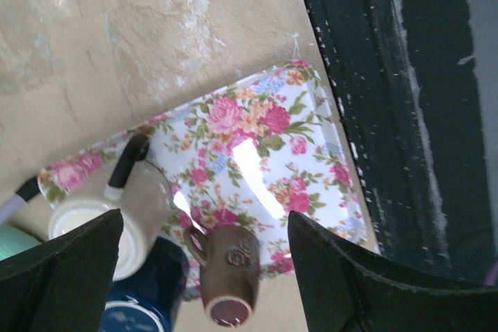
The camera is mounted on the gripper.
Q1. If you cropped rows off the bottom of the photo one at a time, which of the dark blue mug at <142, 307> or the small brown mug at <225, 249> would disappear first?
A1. the dark blue mug

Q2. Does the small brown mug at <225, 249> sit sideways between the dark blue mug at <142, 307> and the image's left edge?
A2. no

